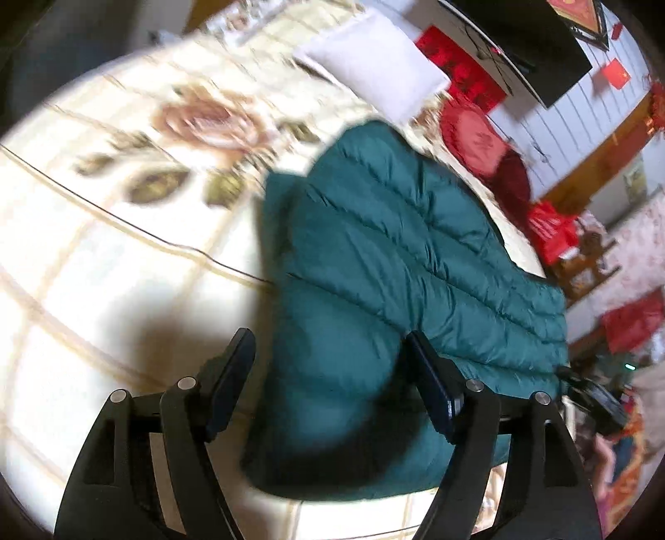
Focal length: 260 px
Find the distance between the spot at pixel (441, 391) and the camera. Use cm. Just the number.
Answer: 7.3
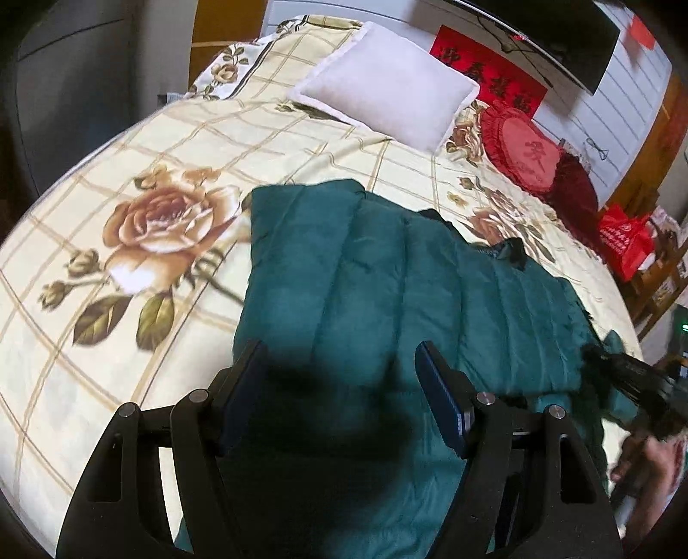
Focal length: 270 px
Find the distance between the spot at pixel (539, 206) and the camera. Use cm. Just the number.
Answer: 72.8
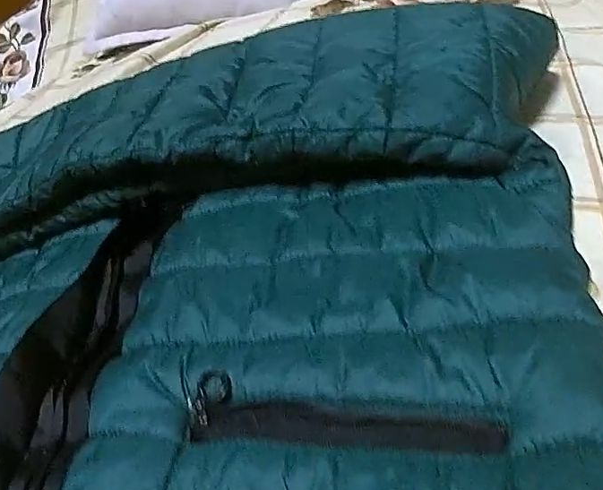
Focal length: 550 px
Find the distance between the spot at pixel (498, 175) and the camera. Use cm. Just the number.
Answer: 25.8
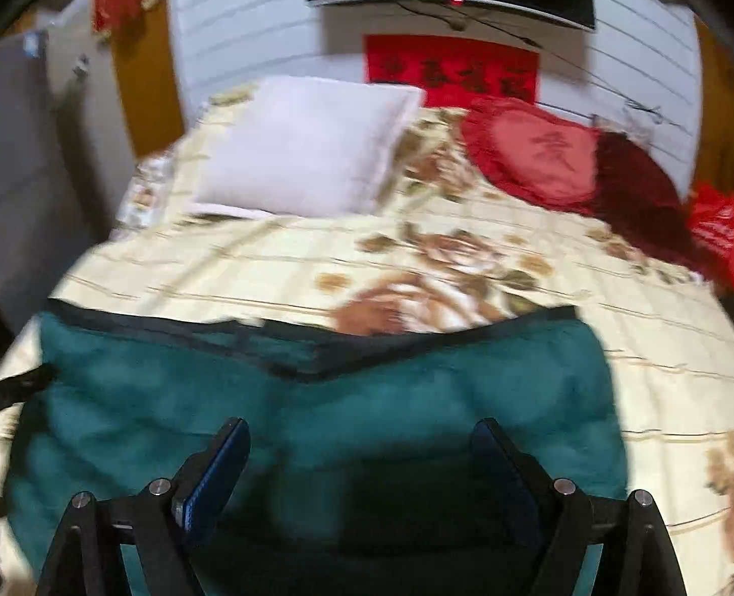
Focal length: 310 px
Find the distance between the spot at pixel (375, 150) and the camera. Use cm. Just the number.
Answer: 55.8
